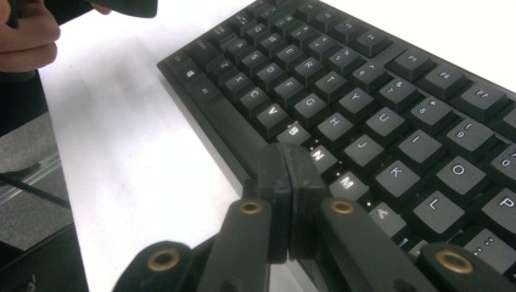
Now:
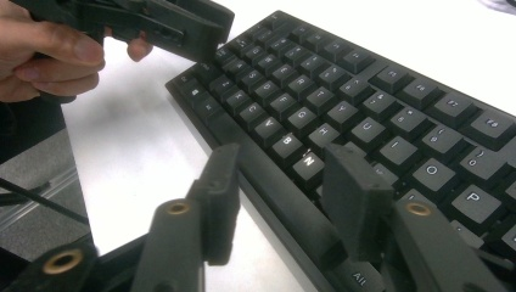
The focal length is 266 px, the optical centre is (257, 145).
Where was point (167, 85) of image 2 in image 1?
[159, 65]
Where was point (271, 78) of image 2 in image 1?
[276, 60]
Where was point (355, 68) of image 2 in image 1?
[370, 51]
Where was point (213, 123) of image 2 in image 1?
[210, 109]
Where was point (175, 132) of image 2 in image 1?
[168, 117]
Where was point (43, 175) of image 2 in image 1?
[32, 156]
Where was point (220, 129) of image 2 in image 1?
[218, 116]
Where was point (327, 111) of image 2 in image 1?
[339, 99]
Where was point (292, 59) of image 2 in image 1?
[299, 39]
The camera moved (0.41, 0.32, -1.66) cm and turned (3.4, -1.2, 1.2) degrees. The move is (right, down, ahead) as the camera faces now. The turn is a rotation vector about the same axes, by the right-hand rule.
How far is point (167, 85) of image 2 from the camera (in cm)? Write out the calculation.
Same point in image 1: (159, 65)
Lens distortion: small
Without the rotation = (159, 65) rotated by (-3.4, 1.2, -1.2) degrees = (165, 84)
Disparity in x = 165 - 167 = -2 px, too small to triangulate
Depth by eye ≈ 22.7 cm
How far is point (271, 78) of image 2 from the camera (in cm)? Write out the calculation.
Same point in image 1: (276, 60)
Lens distortion: small
Without the rotation = (276, 60) rotated by (-3.4, 1.2, -1.2) degrees = (280, 77)
Disparity in x = 280 - 271 = 9 px, too small to triangulate
Depth by eye ≈ 19.3 cm
